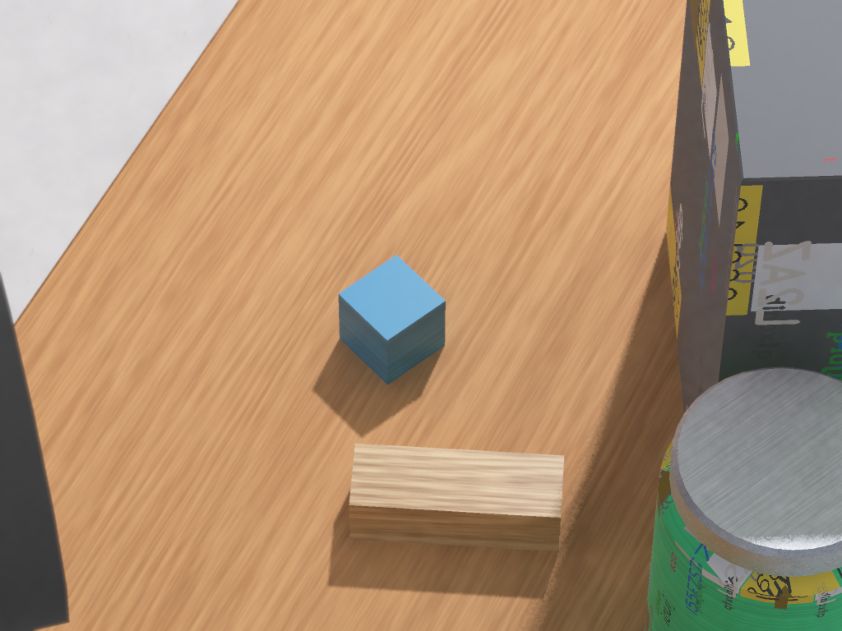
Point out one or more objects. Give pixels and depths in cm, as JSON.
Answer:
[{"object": "cube", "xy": [391, 319], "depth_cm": 140.8}]

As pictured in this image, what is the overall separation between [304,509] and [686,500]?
0.21 metres

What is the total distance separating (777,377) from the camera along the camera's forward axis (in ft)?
4.10

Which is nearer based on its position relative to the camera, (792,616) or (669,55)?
(792,616)

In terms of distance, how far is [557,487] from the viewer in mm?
1370

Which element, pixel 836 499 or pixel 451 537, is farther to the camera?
pixel 451 537

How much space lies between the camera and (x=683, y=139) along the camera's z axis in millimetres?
1386

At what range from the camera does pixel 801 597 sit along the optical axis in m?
1.22

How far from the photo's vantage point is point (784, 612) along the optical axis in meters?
1.23

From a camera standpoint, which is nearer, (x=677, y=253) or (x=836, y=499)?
(x=836, y=499)

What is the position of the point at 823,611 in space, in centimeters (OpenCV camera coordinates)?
(13.3, 9.8, 123.3)

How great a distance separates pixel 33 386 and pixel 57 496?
5.2 centimetres

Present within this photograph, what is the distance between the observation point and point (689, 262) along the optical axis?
4.521 ft

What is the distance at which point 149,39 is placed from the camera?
8.228 feet

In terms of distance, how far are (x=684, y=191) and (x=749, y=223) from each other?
0.570 feet

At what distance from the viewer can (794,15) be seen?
1240mm

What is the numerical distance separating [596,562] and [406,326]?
11.6 centimetres

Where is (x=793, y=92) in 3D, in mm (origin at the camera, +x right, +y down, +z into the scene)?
(122, -73, 1220)
